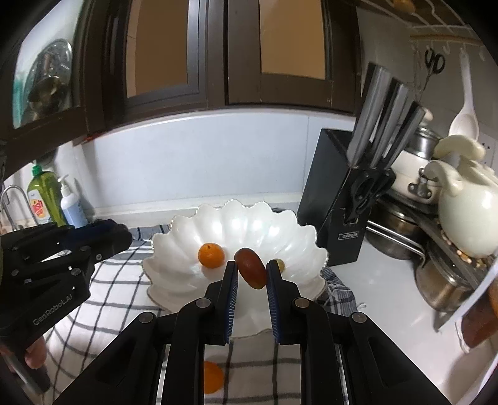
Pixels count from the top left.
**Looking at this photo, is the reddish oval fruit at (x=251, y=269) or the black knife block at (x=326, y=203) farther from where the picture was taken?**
The black knife block

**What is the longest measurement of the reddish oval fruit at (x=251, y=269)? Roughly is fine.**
About 3 cm

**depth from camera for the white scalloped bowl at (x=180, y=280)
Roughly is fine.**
About 29 cm

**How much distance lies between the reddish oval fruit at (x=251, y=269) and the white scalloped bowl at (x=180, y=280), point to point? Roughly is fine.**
About 23 cm

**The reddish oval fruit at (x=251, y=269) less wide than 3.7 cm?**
Yes

